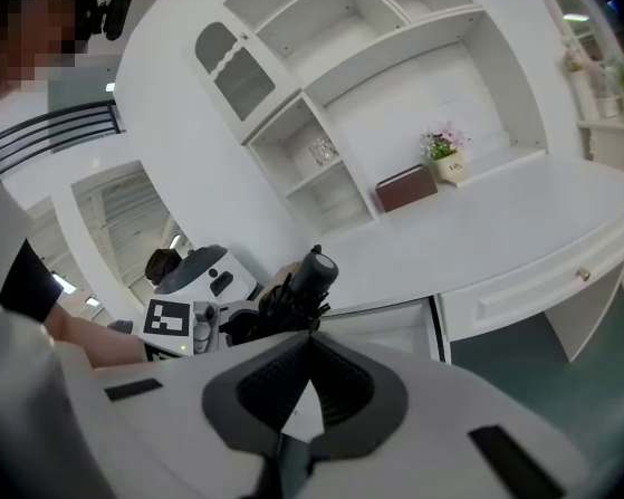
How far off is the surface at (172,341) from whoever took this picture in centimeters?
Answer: 15.1 centimetres.
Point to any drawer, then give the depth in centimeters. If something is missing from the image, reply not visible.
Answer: (402,324), 38.7 centimetres
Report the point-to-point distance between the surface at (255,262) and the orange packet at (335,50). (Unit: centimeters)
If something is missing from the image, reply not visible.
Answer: not visible
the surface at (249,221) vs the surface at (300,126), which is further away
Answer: The surface at (249,221).
